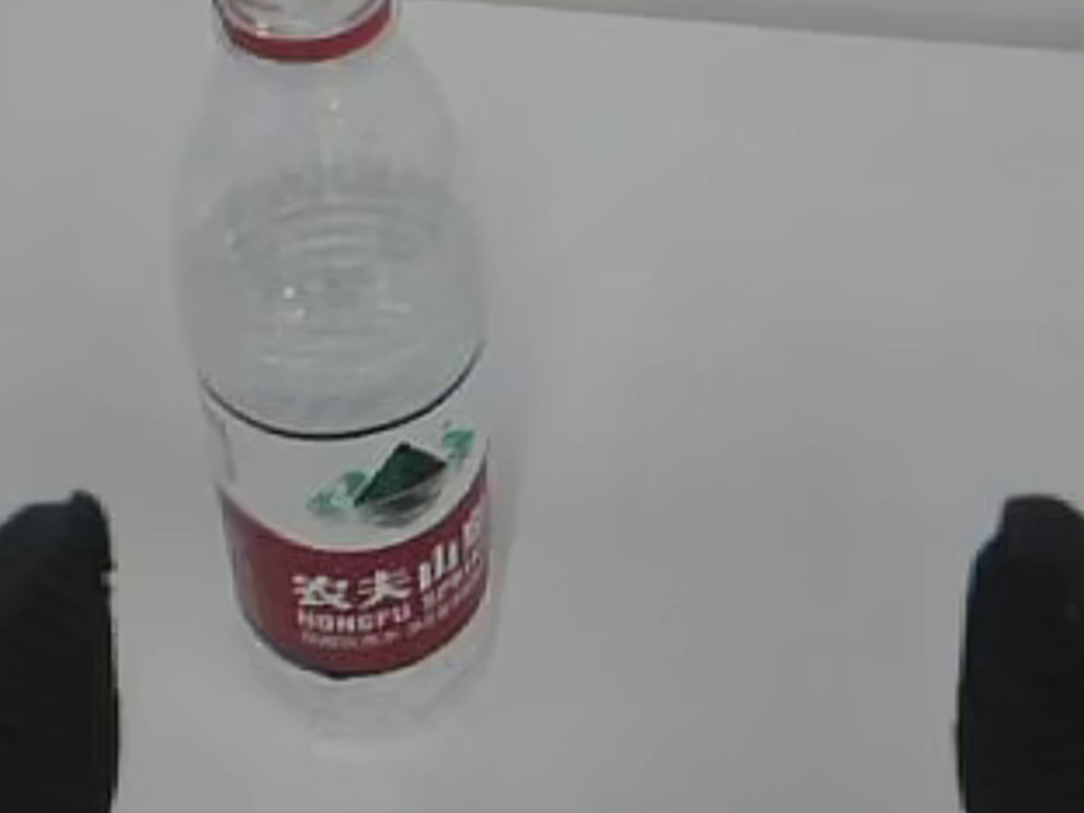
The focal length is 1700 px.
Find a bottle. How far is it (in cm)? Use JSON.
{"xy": [331, 244], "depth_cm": 31.9}
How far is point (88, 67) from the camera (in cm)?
60.2
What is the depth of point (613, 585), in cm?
45.5
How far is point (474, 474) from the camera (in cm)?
37.4
